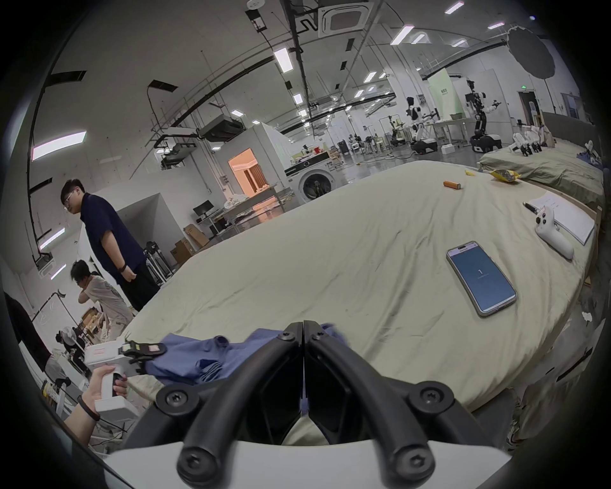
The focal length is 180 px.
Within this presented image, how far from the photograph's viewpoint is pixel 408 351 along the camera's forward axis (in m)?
0.187

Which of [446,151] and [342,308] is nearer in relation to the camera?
[342,308]

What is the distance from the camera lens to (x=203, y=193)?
20.749 ft

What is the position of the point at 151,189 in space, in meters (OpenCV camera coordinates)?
(-4.805, -1.720, 4.101)

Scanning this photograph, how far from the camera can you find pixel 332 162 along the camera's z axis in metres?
2.040

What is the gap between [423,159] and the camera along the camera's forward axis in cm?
333.0

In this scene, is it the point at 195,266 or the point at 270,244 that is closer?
the point at 270,244

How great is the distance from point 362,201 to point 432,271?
51.8cm

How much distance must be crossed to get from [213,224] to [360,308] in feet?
21.685

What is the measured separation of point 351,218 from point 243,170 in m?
7.686

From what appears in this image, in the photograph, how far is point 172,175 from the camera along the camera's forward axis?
5001 mm

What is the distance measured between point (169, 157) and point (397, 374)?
745.9 centimetres

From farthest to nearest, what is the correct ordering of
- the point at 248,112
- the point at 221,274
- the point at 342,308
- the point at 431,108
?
the point at 248,112 > the point at 431,108 > the point at 221,274 > the point at 342,308

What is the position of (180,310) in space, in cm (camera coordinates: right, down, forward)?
(-50.8, 26.5, 59.0)

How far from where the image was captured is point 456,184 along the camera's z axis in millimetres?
457

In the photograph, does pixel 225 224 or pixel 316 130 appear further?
pixel 316 130

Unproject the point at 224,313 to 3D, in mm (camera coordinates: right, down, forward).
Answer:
(-231, 195, 456)

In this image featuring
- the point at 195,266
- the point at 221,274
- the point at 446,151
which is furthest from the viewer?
the point at 446,151

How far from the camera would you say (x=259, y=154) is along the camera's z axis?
21.200 feet

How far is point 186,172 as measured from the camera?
5654 millimetres

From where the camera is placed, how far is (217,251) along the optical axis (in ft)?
3.728

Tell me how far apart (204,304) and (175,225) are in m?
5.912

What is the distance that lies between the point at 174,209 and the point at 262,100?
6.613m
